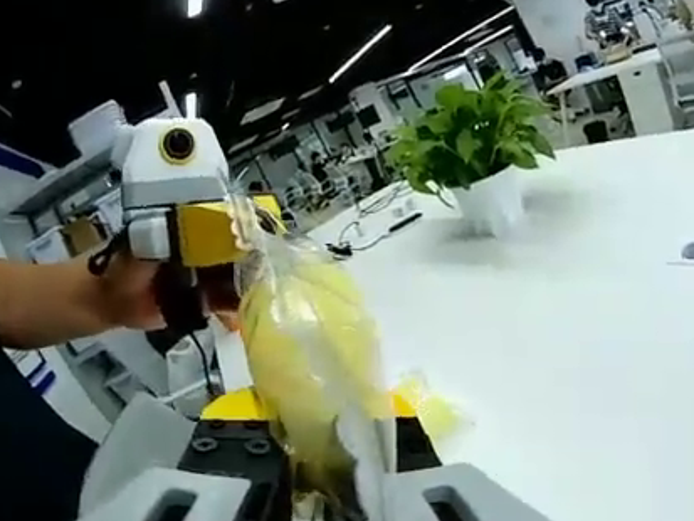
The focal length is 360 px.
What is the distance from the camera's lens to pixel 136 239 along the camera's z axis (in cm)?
16.0

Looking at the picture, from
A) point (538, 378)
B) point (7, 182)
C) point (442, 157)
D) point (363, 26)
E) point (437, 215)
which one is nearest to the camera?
point (538, 378)

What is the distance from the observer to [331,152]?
522.0 cm

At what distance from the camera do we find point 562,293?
43.5 cm

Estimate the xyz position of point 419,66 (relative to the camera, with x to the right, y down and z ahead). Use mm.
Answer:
(1163, -2896, 4707)

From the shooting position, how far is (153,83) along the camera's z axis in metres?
3.070

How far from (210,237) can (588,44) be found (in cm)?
547.2

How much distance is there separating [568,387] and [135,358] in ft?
4.453

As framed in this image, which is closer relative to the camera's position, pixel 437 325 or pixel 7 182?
pixel 437 325

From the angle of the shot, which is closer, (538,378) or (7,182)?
(538,378)

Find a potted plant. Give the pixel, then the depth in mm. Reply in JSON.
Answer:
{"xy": [473, 150], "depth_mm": 593}

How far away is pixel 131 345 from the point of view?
1.205 meters

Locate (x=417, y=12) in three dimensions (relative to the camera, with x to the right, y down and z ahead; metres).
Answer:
(1.144, -3.589, 4.203)

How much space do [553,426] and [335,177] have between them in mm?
5194

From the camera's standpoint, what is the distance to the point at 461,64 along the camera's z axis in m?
4.597

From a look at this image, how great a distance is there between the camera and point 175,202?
0.687 feet

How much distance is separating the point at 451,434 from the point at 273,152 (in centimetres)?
530.9

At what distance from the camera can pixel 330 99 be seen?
5.044 metres
